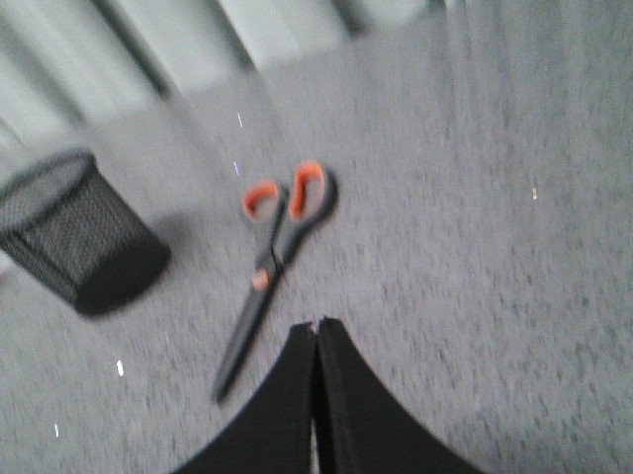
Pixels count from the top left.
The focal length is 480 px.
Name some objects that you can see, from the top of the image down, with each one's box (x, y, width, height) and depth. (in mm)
1. black mesh pen holder: [0, 150, 170, 165], 302 mm
2. scissors with orange handles: [213, 161, 123, 240], 346 mm

